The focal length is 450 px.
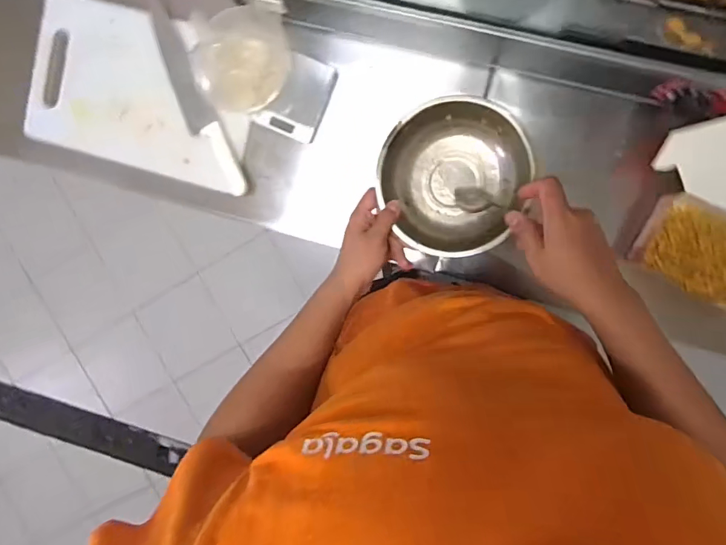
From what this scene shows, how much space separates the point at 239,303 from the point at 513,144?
125.2 centimetres

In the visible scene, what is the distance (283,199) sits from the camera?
79.9cm

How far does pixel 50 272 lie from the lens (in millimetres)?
1717

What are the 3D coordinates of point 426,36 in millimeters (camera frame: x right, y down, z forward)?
(98, -363, 698)

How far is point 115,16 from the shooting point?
789 mm

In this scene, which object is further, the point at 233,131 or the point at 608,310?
the point at 233,131

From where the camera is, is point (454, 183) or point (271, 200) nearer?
point (454, 183)

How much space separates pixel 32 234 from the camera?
169.9 cm

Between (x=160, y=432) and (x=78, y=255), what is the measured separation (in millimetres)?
734

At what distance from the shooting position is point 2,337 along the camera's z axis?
1748mm

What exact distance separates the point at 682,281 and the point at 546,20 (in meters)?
0.427

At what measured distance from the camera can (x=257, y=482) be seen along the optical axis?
0.863 ft

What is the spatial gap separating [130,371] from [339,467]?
1.688 m

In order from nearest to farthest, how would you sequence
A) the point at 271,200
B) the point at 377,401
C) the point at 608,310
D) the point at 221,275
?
the point at 377,401 → the point at 608,310 → the point at 271,200 → the point at 221,275

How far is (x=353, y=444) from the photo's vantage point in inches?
10.79

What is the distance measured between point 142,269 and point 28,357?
55.3 centimetres

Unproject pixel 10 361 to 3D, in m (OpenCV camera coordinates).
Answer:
(-1.347, 0.341, 1.736)

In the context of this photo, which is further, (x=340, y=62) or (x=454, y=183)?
(x=340, y=62)

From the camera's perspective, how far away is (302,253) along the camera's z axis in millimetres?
1558

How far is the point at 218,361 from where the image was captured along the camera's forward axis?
1655mm

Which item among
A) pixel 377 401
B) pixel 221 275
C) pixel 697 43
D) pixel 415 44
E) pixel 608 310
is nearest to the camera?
pixel 377 401

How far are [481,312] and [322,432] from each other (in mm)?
230

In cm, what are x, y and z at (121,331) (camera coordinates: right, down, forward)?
(-91.0, 22.3, 171.4)
